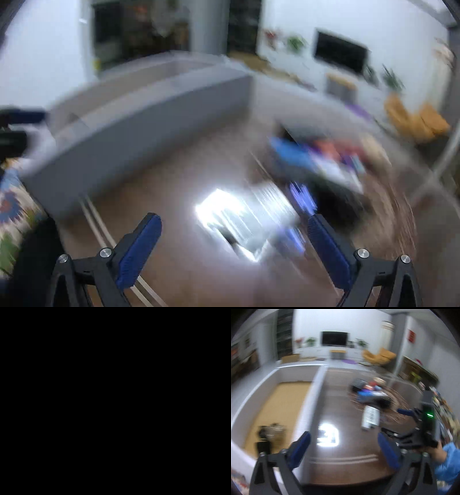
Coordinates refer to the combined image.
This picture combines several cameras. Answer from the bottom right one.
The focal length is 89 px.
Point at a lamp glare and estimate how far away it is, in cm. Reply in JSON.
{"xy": [328, 436], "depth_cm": 25.2}
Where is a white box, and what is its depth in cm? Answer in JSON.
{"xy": [370, 418], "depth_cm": 30.3}
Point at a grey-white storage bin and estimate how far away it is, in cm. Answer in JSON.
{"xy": [288, 397], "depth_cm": 34.6}
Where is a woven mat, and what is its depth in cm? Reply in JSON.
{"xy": [399, 406], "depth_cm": 40.4}
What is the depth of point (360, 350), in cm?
275.2
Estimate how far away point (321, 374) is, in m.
0.31
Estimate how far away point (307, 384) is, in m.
0.44
